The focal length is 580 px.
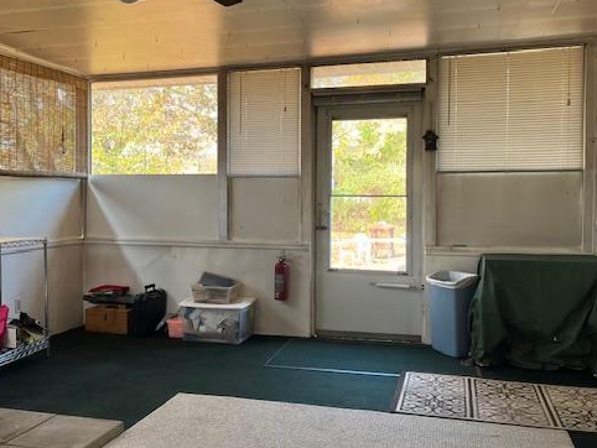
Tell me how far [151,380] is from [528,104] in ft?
11.5

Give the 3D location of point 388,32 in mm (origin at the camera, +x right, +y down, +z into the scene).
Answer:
(649, -1387, 4158)

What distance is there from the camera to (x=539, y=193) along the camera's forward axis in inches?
182

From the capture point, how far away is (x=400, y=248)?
16.4 feet

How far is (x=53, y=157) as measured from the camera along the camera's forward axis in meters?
5.04

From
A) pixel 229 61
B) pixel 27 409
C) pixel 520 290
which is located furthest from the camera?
pixel 229 61

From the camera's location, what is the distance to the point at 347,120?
5100 mm

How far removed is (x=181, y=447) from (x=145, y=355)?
175 cm

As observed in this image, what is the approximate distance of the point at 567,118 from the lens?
14.9 feet

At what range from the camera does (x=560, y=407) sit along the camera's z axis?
11.3 ft

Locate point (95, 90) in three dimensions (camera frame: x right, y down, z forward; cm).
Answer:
(-201, -132, 556)

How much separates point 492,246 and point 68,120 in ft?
12.8

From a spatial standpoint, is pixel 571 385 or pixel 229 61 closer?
pixel 571 385

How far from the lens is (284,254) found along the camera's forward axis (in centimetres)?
513

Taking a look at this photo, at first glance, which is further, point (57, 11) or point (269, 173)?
point (269, 173)

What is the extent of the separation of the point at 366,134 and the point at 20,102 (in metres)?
2.93

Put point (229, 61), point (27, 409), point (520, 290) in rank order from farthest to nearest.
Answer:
point (229, 61) → point (520, 290) → point (27, 409)

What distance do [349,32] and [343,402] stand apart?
254 centimetres

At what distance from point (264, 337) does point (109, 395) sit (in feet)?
5.85

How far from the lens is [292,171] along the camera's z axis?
512 cm

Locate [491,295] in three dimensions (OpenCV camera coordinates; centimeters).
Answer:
(137, 51, 423)

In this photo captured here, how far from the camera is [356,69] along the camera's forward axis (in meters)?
4.96

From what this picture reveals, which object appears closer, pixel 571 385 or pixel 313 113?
pixel 571 385
